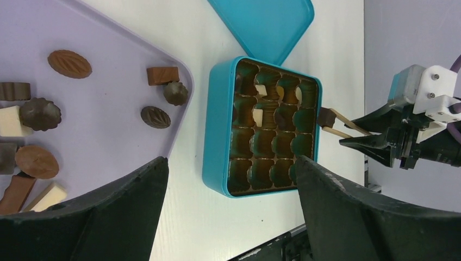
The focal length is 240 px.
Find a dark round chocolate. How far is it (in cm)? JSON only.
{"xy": [39, 111], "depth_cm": 20.6}
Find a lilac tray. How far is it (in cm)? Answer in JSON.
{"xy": [103, 142], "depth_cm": 25.7}
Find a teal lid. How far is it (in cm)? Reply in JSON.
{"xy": [268, 24], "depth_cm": 38.9}
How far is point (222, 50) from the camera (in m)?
0.343
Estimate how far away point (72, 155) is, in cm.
24.1
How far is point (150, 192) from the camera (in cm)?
11.5
